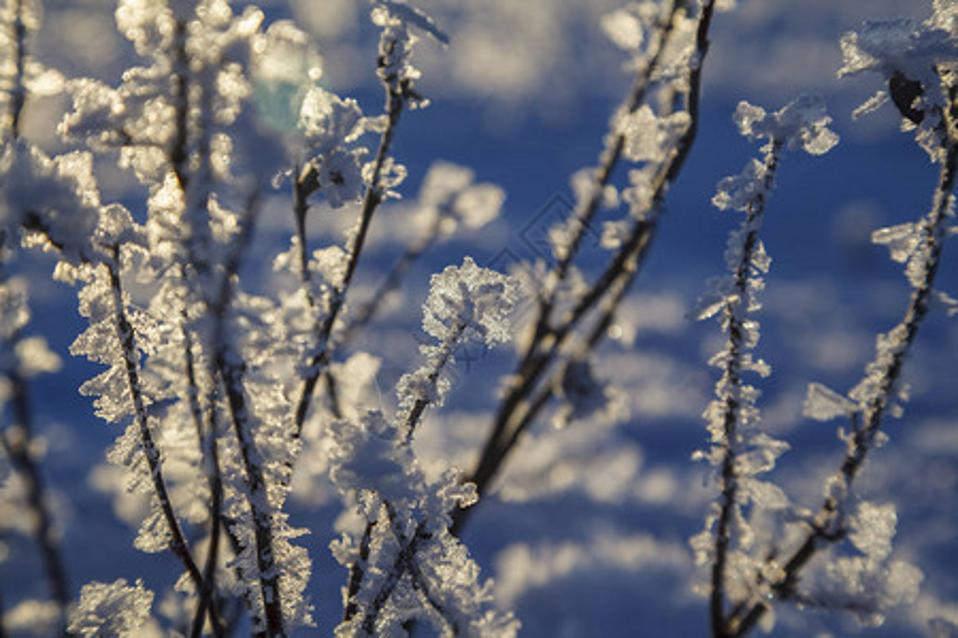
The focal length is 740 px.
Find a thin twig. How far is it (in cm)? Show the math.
Pixel: (354, 260)
Opposite edges: (294, 434), (401, 94)
Apparent span = sqrt((401 - 294)**2 + (434 - 94)**2) = 356 px
Physical span ~ 5.6 cm
Distance = focal length * physical span / apparent span = 740 * 5.6 / 356 = 11.6 cm
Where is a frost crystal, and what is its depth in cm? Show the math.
Pixel: (469, 305)
Opposite edges: (424, 307), (514, 303)
Apparent span = sqrt((514 - 424)**2 + (307 - 303)**2) = 90 px
Physical span ~ 1.7 cm
Distance = focal length * physical span / apparent span = 740 * 1.7 / 90 = 14.0 cm
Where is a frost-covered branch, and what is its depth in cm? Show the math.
Pixel: (139, 400)
Opposite edges: (101, 269), (199, 588)
Apparent span = sqrt((199 - 101)**2 + (588 - 269)**2) = 334 px
Physical span ~ 5.6 cm
Distance = focal length * physical span / apparent span = 740 * 5.6 / 334 = 12.4 cm
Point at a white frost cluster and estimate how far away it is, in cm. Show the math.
Pixel: (867, 568)
Opposite edges: (859, 619), (886, 505)
Apparent span = sqrt((886 - 859)**2 + (619 - 505)**2) = 117 px
Physical span ~ 1.9 cm
Distance = focal length * physical span / apparent span = 740 * 1.9 / 117 = 12.0 cm
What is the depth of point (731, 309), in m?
0.117
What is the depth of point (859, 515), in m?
0.112
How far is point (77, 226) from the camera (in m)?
0.102
